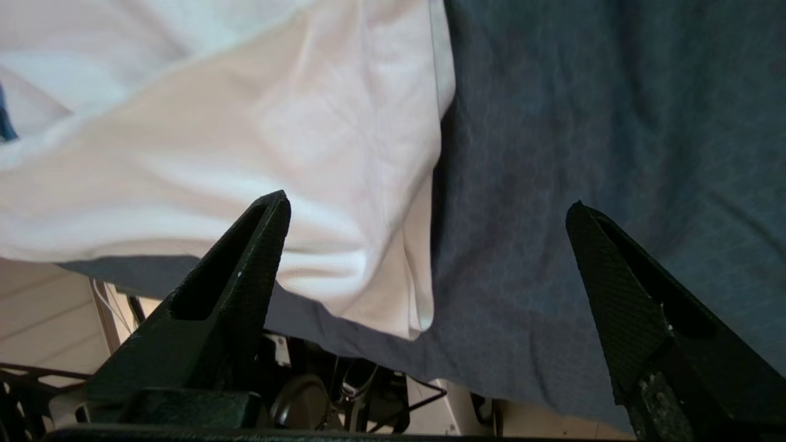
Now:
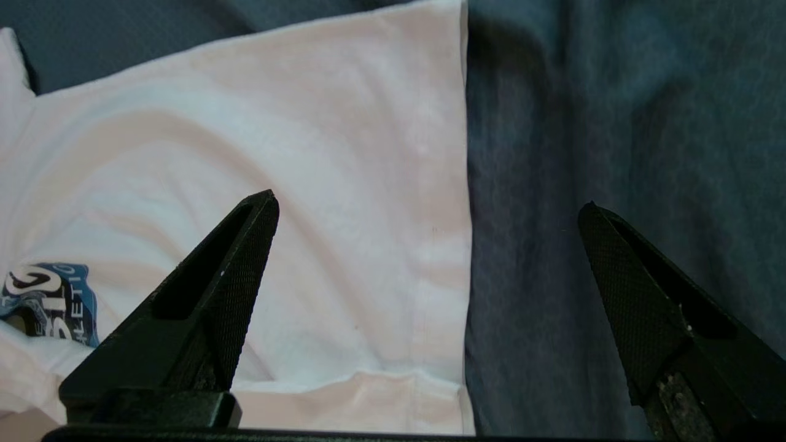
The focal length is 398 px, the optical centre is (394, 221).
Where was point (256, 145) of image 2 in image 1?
out of view
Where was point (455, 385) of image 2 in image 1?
out of view
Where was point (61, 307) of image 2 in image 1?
out of view
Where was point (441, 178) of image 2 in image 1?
out of view
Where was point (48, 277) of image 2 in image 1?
out of view
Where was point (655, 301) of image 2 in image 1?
on the gripper
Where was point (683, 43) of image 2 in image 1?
out of view
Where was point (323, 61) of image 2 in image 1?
out of view
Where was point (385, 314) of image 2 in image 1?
out of view
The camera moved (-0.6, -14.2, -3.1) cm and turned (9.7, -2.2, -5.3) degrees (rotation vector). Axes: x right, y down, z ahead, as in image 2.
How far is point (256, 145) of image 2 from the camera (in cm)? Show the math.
Same point in image 1: out of view, so can't triangulate
Depth by eye ≈ 23.4 cm
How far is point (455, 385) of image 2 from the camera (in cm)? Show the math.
Same point in image 1: out of view, so can't triangulate
Depth by eye ≈ 18.8 cm
